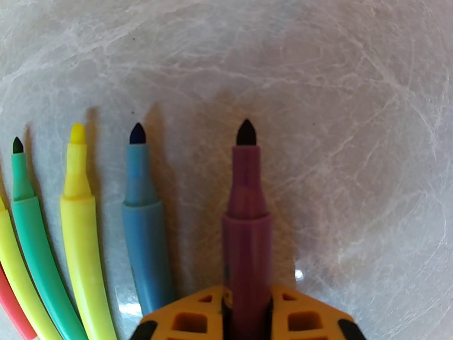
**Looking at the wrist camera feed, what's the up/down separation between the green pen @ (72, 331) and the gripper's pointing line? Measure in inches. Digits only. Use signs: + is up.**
-1.0

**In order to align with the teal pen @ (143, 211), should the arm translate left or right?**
left

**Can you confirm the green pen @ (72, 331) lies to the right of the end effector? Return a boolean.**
False

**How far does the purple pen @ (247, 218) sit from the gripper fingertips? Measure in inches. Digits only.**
1.6

